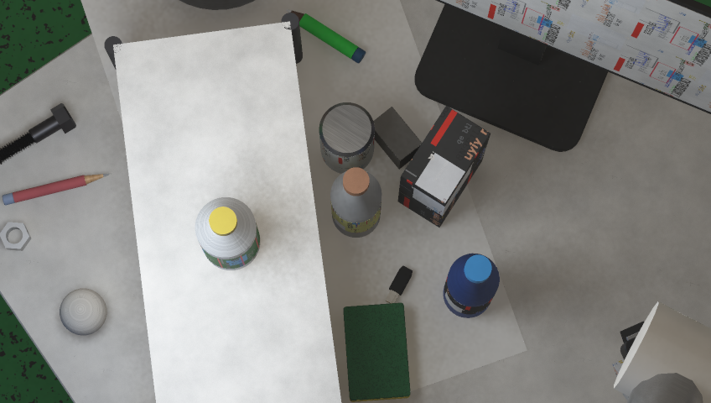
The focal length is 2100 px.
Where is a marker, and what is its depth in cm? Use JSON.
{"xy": [50, 188], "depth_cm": 257.8}
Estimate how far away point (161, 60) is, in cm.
244.2
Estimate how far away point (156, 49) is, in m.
2.44
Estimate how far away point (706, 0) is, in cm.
336.8
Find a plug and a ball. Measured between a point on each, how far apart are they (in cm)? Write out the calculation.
Plug: at (399, 284), depth ≈ 255.6 cm
Ball: at (83, 311), depth ≈ 250.9 cm
Offset in the image plane ≈ 38.0 cm
Depth offset = 255.6 - 250.9 = 4.7 cm
Straight-line distance = √(offset in the image plane² + depth offset²) = √(38.0² + 4.7²) = 38.3 cm
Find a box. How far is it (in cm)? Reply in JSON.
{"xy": [443, 166], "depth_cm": 241.4}
